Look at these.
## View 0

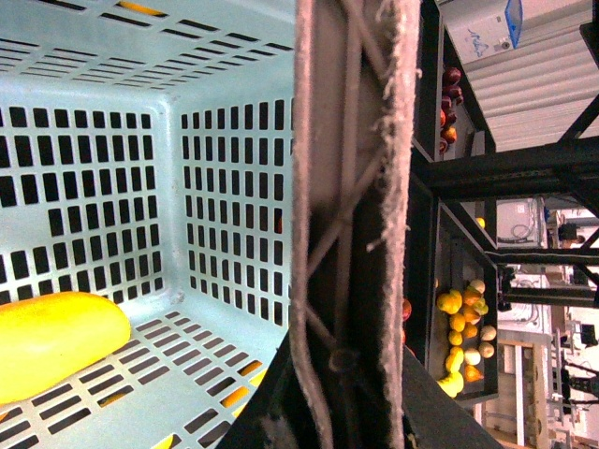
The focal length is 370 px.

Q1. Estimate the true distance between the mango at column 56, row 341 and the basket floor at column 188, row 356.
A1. ~9.4 cm

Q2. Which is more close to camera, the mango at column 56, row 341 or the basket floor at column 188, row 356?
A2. the mango

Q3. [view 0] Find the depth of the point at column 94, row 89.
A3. ~28.5 cm

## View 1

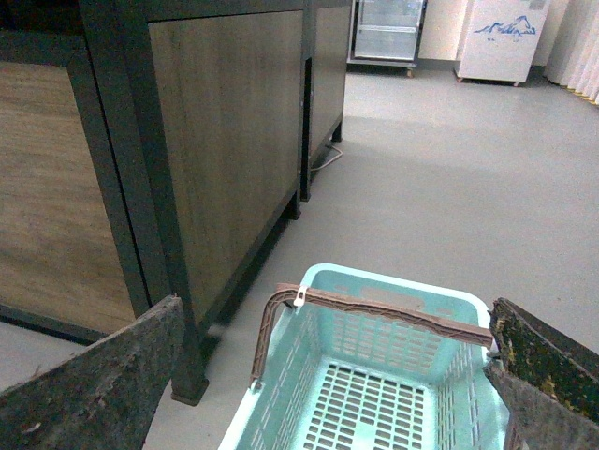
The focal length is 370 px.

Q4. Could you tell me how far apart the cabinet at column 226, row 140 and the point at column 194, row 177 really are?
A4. ~10.4 cm

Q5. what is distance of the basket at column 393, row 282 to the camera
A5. ~60.2 cm

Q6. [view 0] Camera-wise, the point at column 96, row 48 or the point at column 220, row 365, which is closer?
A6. the point at column 96, row 48

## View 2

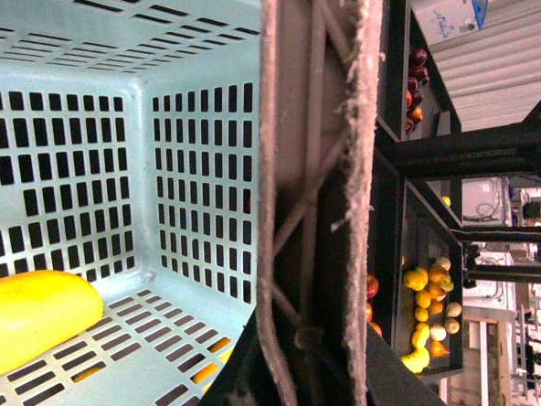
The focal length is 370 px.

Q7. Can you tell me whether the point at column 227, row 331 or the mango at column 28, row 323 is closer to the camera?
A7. the mango at column 28, row 323

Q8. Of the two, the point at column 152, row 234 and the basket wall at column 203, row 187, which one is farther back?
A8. the point at column 152, row 234

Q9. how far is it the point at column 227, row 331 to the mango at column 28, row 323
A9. ~14.5 cm

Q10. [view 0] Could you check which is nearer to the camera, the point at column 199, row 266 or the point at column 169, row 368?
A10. the point at column 169, row 368

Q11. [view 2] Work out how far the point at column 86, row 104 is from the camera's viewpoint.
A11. ~30.5 cm

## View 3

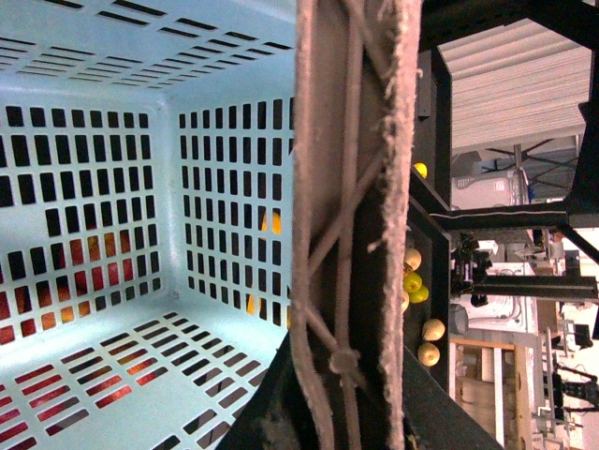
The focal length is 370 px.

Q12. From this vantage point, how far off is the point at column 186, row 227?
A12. ~36.7 cm

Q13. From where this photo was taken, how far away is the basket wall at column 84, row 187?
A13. ~30.0 cm

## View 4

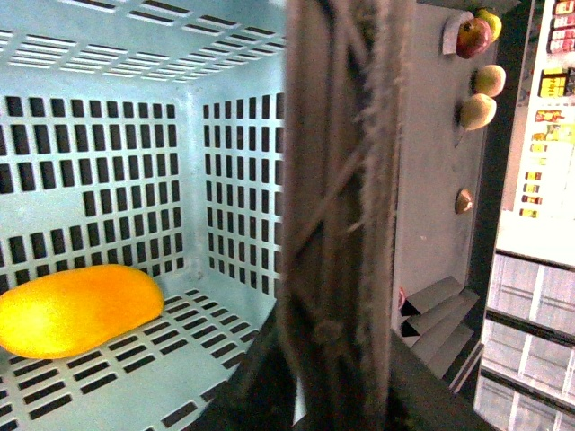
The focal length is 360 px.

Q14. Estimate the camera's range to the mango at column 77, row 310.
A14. ~27.7 cm

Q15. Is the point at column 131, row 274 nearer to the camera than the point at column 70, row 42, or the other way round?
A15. the point at column 70, row 42

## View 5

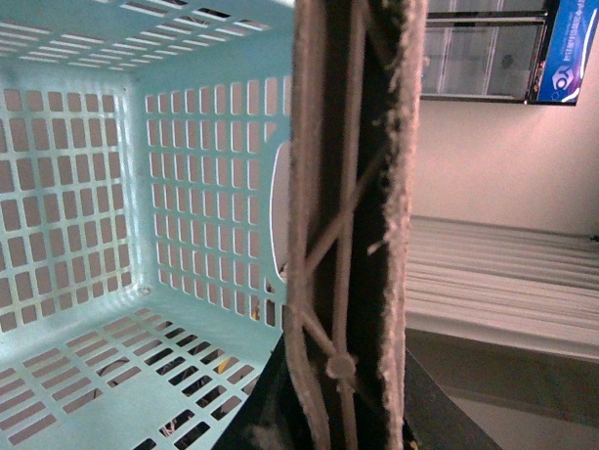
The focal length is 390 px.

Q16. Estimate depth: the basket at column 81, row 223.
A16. ~32.8 cm

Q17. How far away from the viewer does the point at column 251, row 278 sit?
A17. ~33.1 cm

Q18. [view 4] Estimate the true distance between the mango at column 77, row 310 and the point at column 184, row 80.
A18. ~21.2 cm

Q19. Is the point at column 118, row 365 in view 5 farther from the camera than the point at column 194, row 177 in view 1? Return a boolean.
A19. false

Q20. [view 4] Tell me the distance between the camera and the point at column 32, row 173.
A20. ~27.1 cm

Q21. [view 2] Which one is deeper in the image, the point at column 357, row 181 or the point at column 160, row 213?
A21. the point at column 160, row 213

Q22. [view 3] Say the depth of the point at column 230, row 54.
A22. ~22.5 cm

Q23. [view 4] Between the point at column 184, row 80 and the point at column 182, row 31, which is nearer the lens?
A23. the point at column 182, row 31

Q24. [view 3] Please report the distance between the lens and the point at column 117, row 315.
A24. ~33.8 cm

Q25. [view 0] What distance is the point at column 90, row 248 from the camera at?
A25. ~30.8 cm

